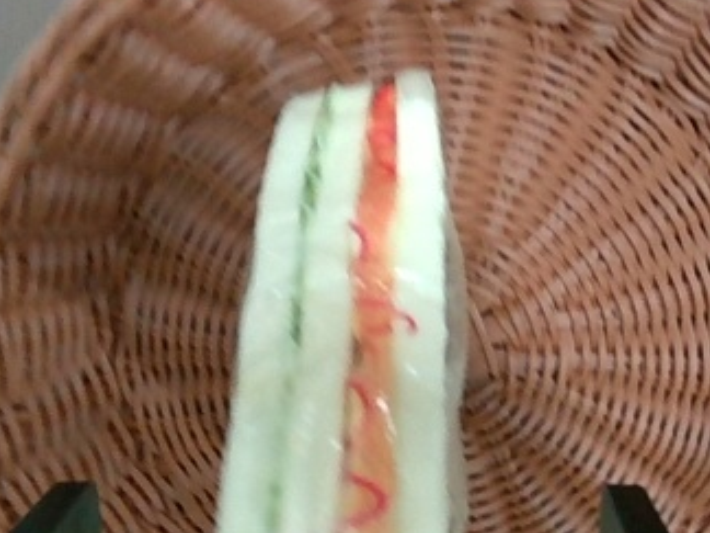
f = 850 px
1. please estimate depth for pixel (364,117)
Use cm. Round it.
24 centimetres.
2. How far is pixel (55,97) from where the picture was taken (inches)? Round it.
10 inches.
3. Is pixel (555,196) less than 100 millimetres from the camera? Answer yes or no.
No.
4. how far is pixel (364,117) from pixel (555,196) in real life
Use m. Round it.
0.07 metres.
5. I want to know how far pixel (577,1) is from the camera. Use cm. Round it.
25 centimetres.
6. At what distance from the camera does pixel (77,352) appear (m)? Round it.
0.28 metres.
